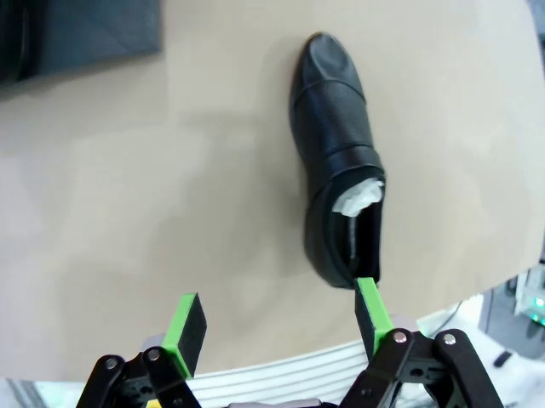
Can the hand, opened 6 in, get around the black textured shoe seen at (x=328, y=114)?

yes

